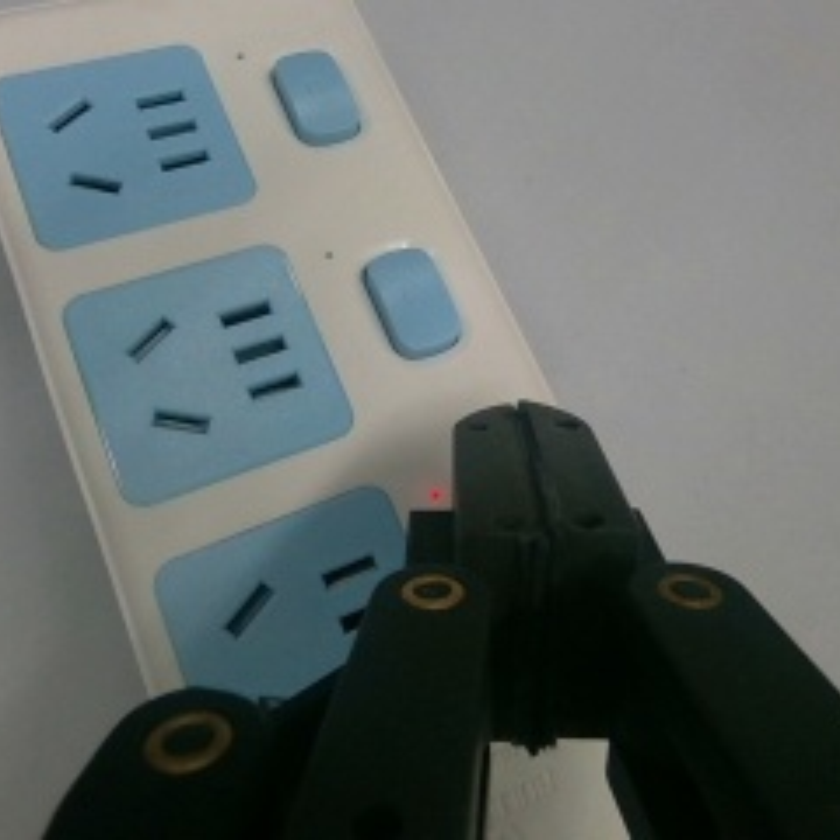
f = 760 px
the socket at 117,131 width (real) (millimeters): 34
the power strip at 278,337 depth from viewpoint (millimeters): 117
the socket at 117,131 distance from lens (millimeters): 123
